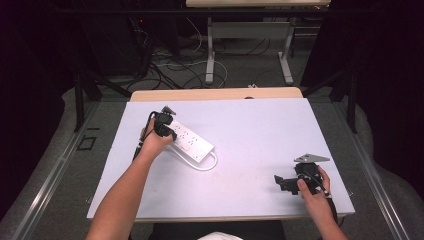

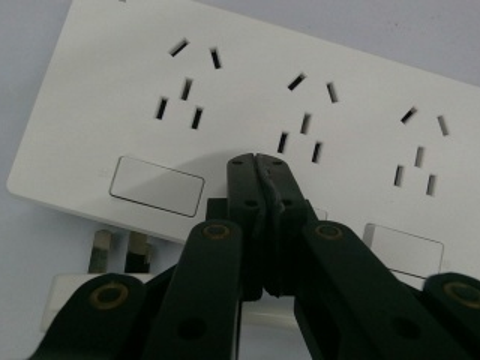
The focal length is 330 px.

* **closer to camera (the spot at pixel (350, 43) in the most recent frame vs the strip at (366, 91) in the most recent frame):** the strip at (366, 91) in the most recent frame
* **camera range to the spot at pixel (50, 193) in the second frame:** 106 mm
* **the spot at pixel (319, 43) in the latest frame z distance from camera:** 122 mm
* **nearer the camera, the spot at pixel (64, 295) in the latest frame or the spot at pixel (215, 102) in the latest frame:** the spot at pixel (64, 295) in the latest frame
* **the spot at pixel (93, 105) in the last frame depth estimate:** 111 mm
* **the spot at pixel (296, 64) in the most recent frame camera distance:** 120 mm
